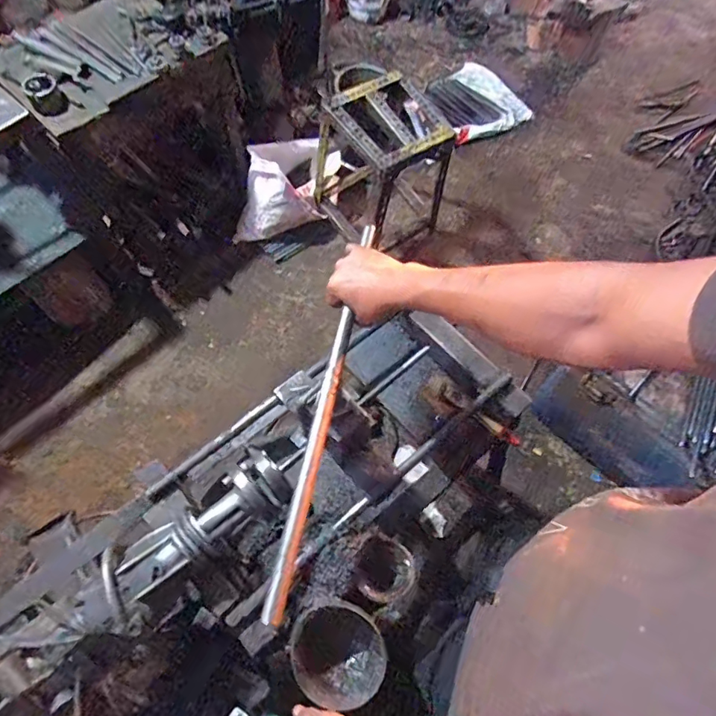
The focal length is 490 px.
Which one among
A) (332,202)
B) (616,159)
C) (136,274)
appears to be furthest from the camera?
(616,159)

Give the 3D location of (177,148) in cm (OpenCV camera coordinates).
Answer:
(-52.9, -61.4, 144.1)

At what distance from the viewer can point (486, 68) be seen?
2.216 metres

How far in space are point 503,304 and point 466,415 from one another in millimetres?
374

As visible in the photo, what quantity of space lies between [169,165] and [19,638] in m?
1.281

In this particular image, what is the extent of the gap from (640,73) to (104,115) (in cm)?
198.4

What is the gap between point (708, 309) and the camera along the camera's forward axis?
0.942ft

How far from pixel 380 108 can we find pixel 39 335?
1182 mm

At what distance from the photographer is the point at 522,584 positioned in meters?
0.411

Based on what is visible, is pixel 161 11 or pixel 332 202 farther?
pixel 332 202

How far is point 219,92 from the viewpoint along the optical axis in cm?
143.6

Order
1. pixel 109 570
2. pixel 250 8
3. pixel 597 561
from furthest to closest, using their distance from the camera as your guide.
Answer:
pixel 250 8 > pixel 109 570 > pixel 597 561

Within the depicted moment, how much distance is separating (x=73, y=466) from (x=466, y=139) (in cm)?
185.9

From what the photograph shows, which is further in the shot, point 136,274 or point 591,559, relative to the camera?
point 136,274

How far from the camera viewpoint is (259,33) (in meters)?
1.441

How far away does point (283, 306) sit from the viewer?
167.2cm

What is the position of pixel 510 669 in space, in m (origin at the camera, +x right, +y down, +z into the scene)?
(0.110, 0.225, 0.357)

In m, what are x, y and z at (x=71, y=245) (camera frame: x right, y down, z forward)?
(-0.836, -0.330, 1.440)

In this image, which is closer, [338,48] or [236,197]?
[236,197]

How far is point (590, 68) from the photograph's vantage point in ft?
7.863

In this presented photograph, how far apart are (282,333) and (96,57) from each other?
886mm

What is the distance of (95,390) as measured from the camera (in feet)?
5.134

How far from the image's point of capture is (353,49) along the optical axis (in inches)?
96.35
